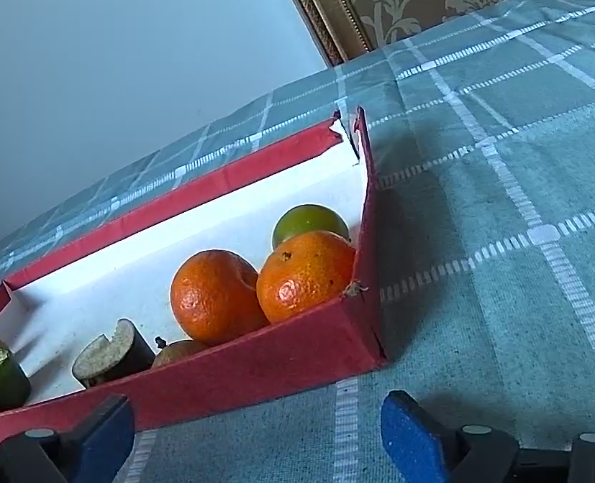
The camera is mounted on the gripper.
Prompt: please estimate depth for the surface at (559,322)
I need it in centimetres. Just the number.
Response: 16.1

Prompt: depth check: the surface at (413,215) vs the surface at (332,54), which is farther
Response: surface at (332,54)

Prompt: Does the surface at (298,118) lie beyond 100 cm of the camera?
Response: Nope.

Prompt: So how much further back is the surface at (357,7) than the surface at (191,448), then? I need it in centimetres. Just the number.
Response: 61.7

